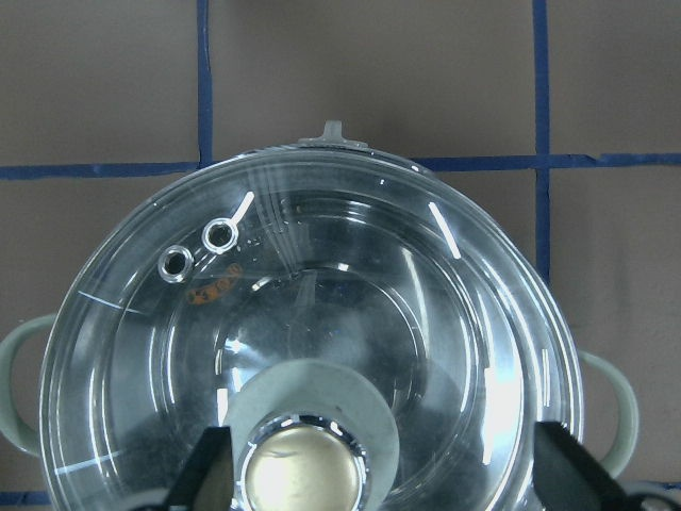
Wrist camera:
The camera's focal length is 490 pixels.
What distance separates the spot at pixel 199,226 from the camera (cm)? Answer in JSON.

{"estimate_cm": 23.3}

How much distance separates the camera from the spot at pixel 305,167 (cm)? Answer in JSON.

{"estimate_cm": 22.4}

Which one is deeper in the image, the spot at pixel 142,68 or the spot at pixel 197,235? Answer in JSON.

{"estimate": "spot at pixel 142,68"}

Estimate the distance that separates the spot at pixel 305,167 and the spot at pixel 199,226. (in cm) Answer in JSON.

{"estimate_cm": 5.8}

